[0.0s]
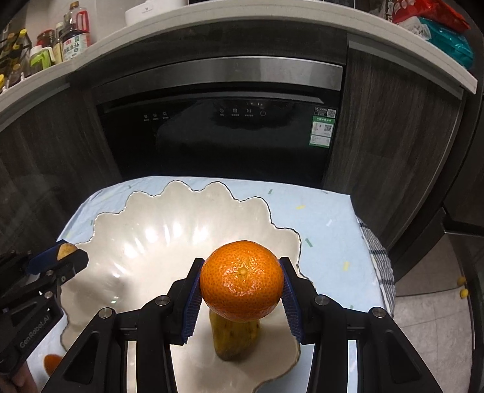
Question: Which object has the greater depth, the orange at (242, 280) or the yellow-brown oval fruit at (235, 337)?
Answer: I'd go with the yellow-brown oval fruit.

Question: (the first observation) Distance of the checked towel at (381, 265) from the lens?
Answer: The checked towel at (381, 265) sits about 224 millimetres away.

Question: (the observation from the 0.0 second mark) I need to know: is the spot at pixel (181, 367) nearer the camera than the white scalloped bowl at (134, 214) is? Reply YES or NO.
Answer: YES

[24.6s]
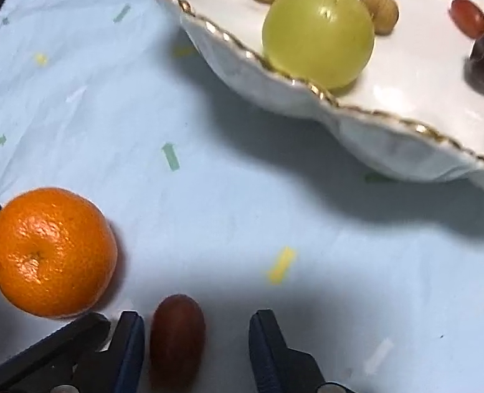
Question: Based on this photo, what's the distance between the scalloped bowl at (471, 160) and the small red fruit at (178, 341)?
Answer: The distance is about 100 millimetres.

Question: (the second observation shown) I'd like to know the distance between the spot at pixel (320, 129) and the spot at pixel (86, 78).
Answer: The distance is about 124 millimetres.

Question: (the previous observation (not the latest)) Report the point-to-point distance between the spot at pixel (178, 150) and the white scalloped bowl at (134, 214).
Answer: Best guess: 249 millimetres.

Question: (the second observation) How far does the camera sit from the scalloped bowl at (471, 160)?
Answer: 84 millimetres or so.

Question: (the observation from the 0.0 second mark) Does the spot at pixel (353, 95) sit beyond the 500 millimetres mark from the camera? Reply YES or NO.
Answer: NO

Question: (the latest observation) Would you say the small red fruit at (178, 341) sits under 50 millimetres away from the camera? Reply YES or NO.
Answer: NO

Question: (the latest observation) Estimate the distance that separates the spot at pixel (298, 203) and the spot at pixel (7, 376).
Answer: 118 millimetres or so.

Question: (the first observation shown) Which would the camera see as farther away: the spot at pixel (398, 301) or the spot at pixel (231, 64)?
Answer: Farther: the spot at pixel (398, 301)

